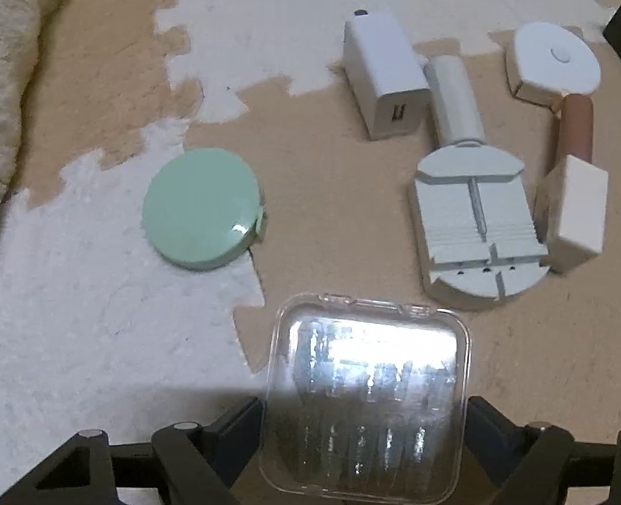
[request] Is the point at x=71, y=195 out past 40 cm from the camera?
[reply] Nope.
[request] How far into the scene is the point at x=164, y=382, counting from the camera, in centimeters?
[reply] 16.3
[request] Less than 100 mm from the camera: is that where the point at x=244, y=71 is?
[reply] Nope.
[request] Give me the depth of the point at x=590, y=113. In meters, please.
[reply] 0.170
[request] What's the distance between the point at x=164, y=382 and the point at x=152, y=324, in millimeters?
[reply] 24
